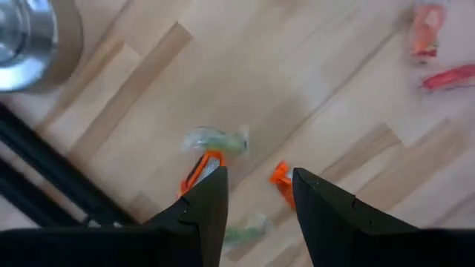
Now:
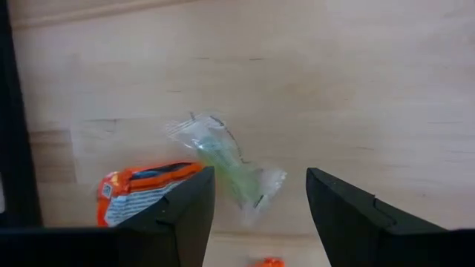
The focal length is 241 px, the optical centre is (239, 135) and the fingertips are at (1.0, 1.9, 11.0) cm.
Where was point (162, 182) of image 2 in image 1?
[200, 172]
